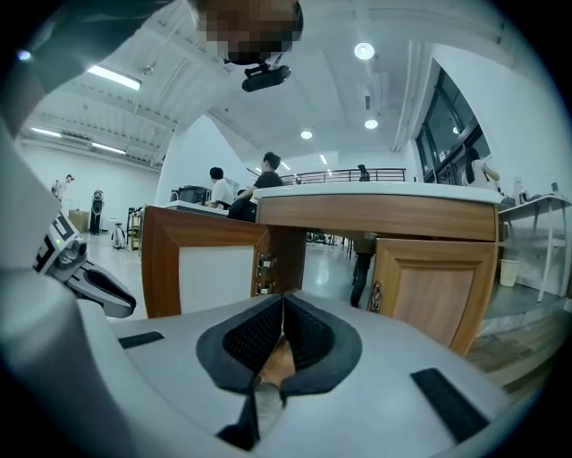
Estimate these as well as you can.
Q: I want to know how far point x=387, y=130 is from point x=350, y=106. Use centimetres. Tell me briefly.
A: Roughly 209 cm.
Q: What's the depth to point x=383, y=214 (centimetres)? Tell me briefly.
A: Looks like 22 cm.
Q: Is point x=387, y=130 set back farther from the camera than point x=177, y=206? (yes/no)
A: yes
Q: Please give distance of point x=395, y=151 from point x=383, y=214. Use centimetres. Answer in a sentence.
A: They're about 783 cm apart.
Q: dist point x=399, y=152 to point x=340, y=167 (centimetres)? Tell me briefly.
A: About 316 cm apart.
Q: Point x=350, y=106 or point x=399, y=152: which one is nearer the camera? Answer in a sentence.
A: Point x=350, y=106 is closer to the camera.
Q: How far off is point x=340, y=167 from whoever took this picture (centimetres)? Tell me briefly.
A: 622 cm.
